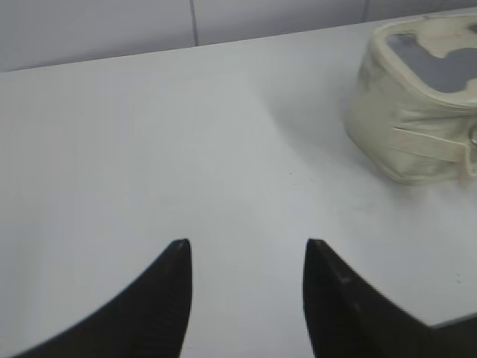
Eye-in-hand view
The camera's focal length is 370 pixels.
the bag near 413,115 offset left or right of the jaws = Right 17.3 centimeters
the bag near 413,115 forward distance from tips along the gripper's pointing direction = 26.7 centimeters
